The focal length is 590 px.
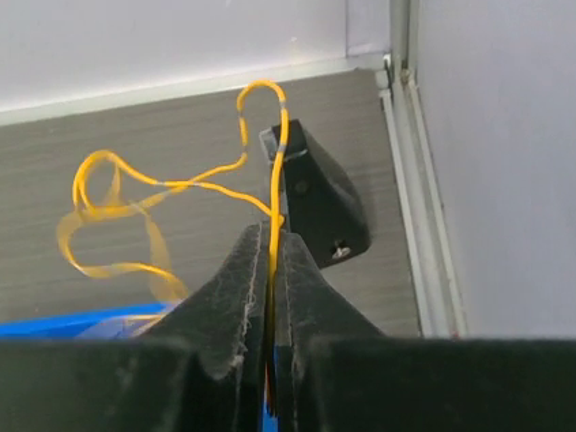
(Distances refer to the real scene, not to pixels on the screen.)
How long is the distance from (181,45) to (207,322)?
2.277ft

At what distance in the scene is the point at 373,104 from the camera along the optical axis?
2.386ft

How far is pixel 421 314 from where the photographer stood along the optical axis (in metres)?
0.61

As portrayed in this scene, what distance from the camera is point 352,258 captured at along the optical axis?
646 mm

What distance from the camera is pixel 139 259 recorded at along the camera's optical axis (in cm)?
68.9

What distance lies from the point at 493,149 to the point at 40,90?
24.50 inches

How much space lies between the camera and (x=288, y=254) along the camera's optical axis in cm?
12.2

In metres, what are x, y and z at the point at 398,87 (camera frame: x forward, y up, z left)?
(0.733, 0.162, -0.139)

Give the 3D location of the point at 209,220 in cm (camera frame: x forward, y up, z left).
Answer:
(69.6, -0.4, 9.3)

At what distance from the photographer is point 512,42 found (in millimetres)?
342

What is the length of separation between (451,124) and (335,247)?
0.557 feet

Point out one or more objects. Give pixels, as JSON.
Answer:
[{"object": "orange cable", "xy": [113, 211]}]

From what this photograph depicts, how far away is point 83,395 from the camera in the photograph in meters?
0.03

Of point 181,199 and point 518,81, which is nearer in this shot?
point 518,81

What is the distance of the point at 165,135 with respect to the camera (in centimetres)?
75.5

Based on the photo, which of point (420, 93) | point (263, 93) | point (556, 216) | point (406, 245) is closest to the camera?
point (556, 216)

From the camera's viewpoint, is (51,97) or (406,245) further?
(51,97)

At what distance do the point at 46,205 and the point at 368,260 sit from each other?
0.41 m
